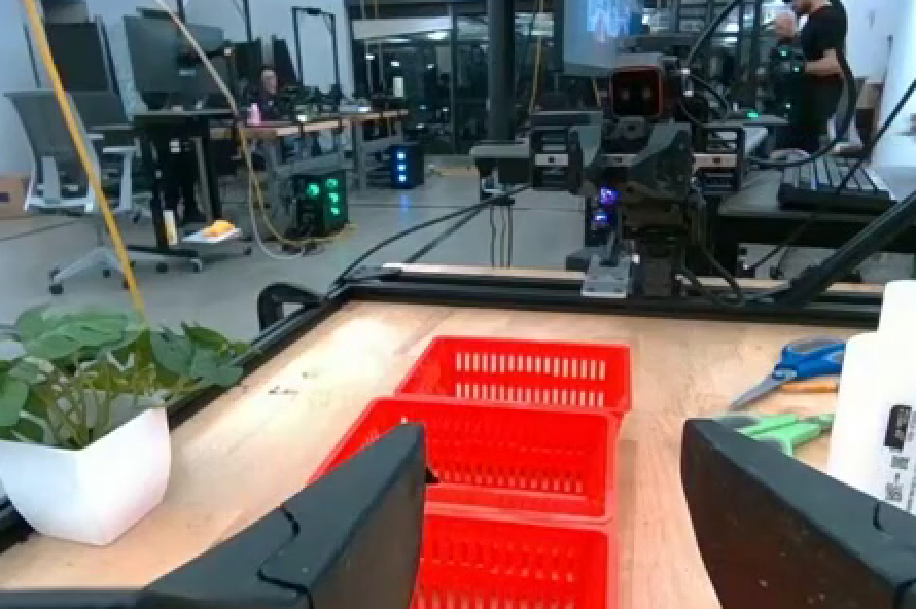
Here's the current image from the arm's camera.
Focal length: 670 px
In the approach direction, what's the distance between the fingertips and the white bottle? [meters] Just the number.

0.150

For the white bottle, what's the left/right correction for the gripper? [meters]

0.160 to the right

